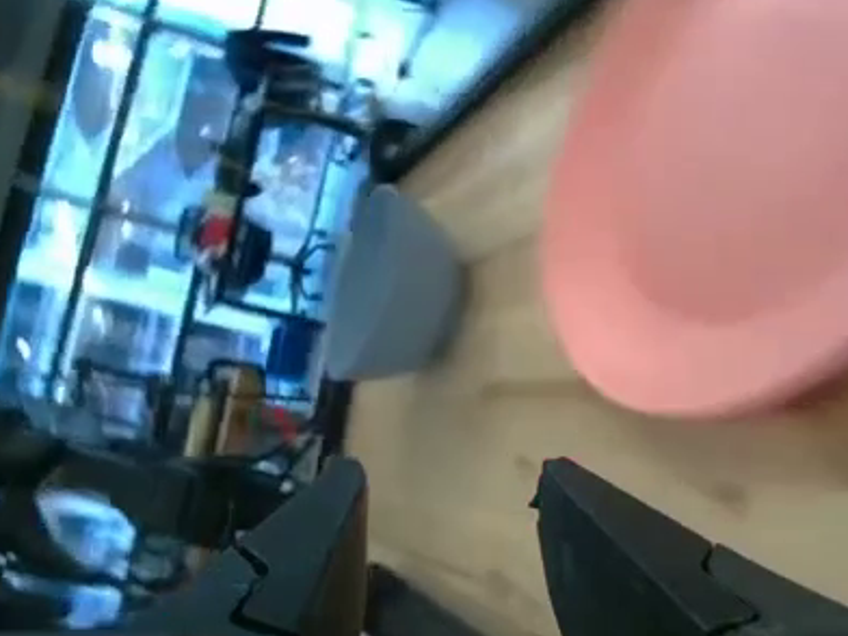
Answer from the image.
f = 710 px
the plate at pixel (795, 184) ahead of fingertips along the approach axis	167 mm
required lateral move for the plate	right
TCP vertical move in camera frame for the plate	up
